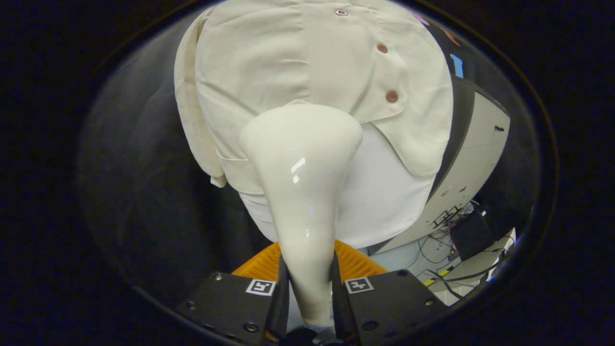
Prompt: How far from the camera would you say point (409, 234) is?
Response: Approximately 52.6 cm.

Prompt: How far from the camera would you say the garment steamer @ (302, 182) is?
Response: Approximately 10.3 cm.

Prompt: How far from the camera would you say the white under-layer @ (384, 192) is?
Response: Approximately 22.6 cm.

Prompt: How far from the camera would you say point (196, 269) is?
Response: Approximately 23.7 cm.

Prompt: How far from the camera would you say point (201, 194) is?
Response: Approximately 31.3 cm.

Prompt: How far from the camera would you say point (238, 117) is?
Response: Approximately 14.6 cm.

